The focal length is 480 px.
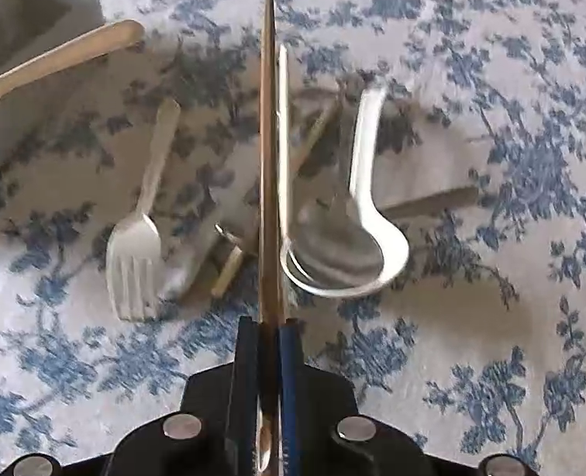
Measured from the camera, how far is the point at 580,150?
0.286 meters

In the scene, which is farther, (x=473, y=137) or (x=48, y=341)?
(x=473, y=137)

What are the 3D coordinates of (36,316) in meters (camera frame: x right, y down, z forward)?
(-0.121, 0.039, 0.201)

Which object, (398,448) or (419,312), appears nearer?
(398,448)

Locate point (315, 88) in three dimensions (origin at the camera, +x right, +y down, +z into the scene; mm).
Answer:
(15, -98, 305)

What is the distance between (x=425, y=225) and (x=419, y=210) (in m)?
0.010

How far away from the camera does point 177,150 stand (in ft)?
0.878

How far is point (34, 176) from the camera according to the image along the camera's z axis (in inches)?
9.98

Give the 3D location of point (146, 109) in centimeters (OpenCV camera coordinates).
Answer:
(-9.4, -8.2, 28.9)

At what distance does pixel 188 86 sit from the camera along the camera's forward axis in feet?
0.996

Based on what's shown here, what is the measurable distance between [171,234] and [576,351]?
0.211 meters

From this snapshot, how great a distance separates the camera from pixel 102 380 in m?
0.187

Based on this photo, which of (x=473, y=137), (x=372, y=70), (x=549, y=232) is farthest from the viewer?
(x=372, y=70)

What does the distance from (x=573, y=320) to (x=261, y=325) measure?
177 millimetres

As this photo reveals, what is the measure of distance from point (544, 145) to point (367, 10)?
19.3cm

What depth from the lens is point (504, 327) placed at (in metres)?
0.209

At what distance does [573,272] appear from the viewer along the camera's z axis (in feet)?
0.747

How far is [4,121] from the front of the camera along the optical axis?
245 mm

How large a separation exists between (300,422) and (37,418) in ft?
0.489

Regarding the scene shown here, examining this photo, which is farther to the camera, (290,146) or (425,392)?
(290,146)

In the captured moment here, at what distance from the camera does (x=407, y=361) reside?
199 mm

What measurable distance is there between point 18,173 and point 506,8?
45.2 cm

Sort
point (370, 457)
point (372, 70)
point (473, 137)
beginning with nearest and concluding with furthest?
point (370, 457), point (473, 137), point (372, 70)
